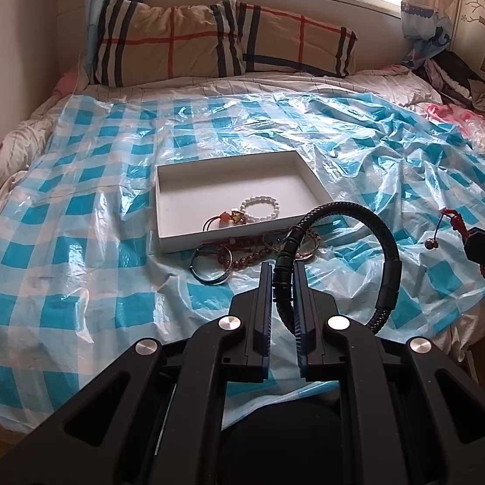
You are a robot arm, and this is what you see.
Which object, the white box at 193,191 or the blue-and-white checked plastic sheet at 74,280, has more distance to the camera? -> The white box
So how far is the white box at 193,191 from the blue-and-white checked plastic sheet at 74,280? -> ~26.8cm
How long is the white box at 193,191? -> ~30.4cm
